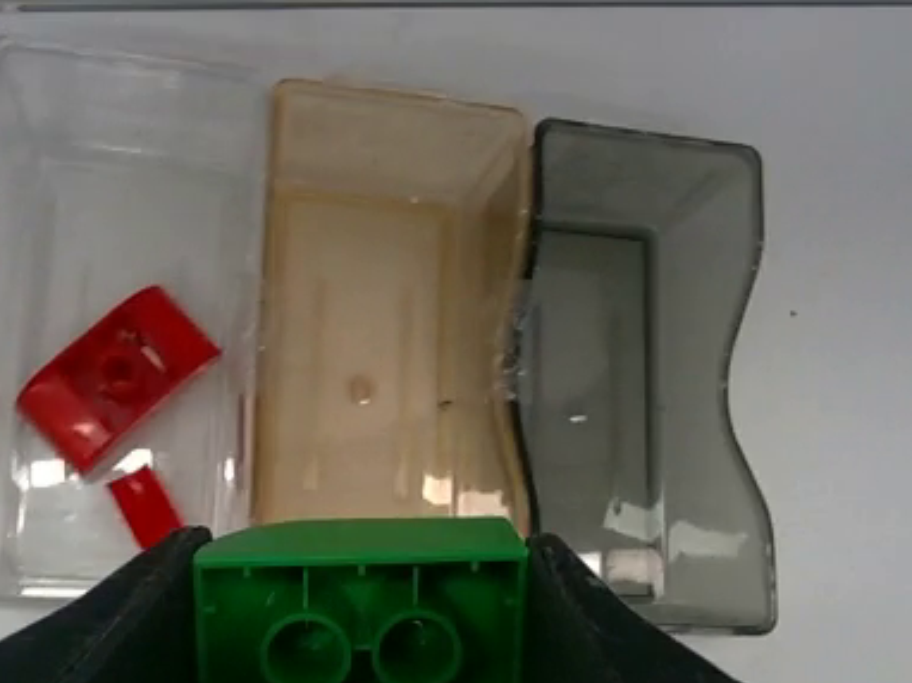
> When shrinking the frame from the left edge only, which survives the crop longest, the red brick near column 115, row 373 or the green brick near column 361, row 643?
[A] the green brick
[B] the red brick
[A] the green brick
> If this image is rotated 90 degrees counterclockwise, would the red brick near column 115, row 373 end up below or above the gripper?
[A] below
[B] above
[A] below
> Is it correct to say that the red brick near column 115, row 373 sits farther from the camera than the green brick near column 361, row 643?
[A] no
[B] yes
[B] yes
